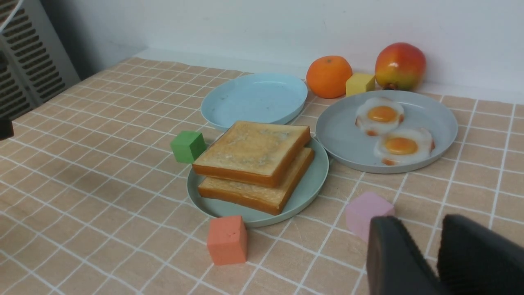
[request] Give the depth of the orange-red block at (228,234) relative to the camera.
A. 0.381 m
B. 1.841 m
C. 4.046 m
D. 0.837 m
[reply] A
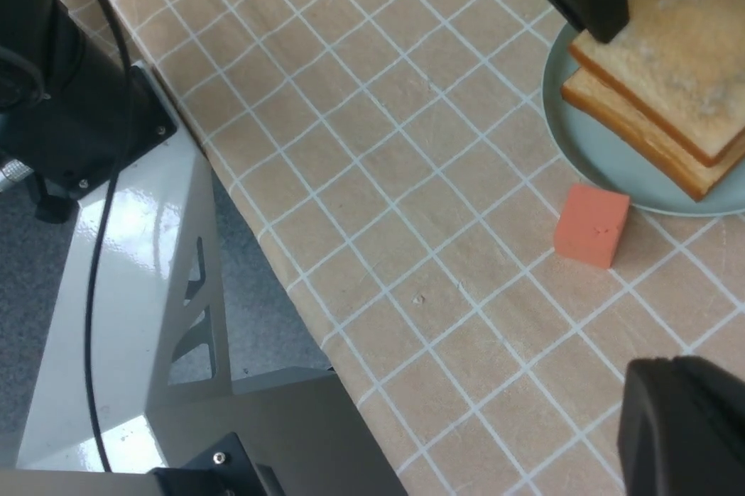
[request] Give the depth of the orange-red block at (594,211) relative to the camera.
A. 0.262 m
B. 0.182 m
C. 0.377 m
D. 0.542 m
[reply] C
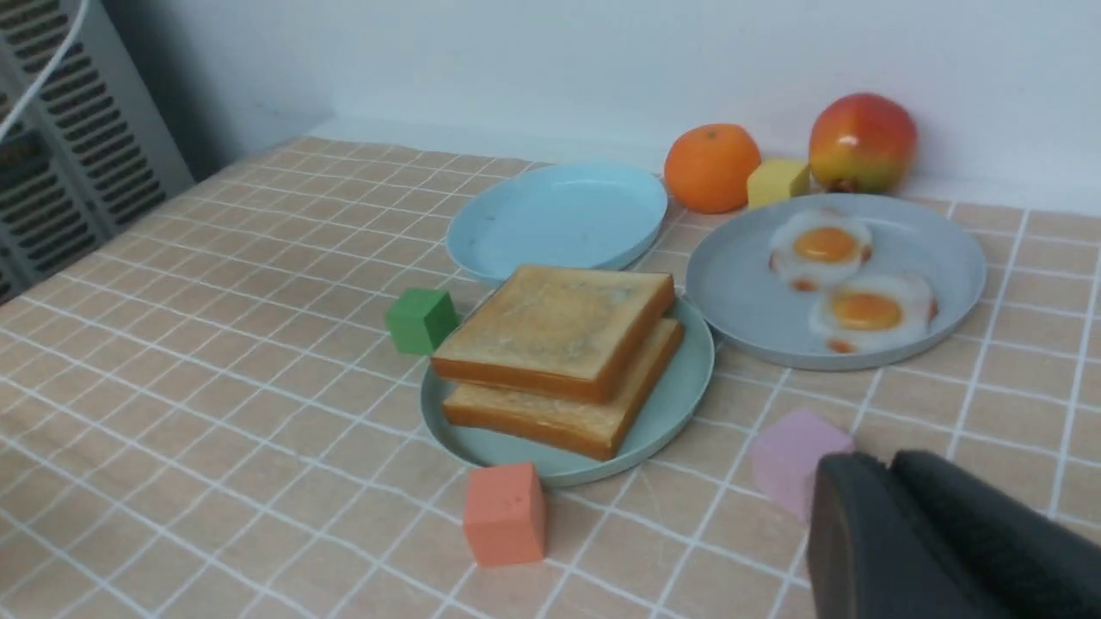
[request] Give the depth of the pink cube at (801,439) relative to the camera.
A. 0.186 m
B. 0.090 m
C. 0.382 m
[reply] C
